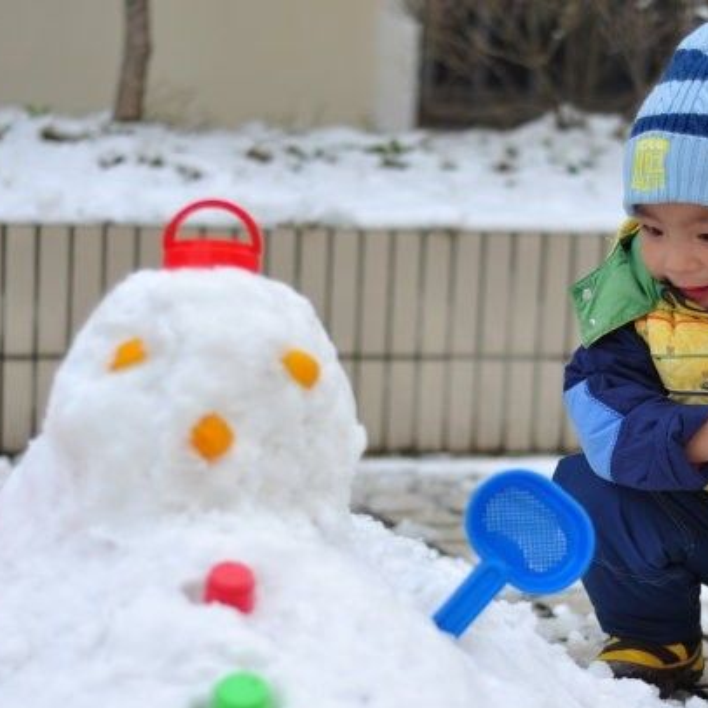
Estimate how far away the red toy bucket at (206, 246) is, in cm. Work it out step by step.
Edges: (162, 236), (262, 236)
True size ≈ 12.8 cm
Size in pixels = 262 − 162 = 100 px
Focal length ≈ 1900 px
Depth = focal length × true size / size in pixels = 1900 × 12.8 / 100 = 243.2 cm
